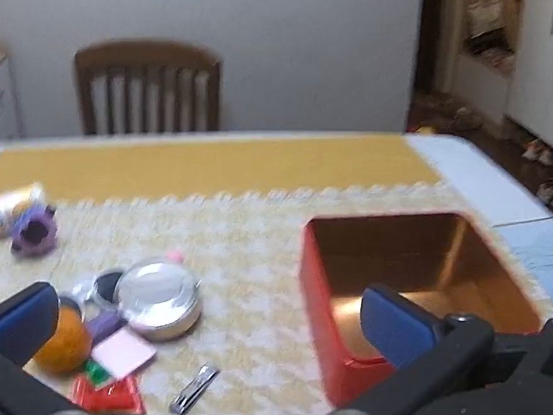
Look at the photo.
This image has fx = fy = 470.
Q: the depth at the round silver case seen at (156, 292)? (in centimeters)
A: 40.0 cm
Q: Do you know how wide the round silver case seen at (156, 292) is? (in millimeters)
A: 71 mm
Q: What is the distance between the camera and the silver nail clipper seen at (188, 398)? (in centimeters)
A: 33.8 cm
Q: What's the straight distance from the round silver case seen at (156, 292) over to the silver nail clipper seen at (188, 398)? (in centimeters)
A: 9.9 cm
